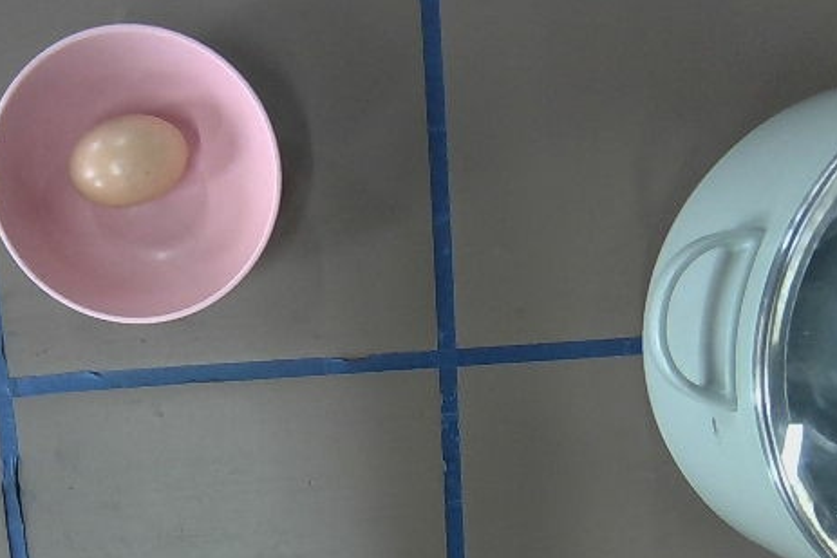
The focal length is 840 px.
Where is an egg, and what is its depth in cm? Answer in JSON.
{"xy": [131, 158], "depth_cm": 40.6}
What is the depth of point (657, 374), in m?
0.412
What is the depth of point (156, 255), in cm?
43.5
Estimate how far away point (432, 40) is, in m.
0.433
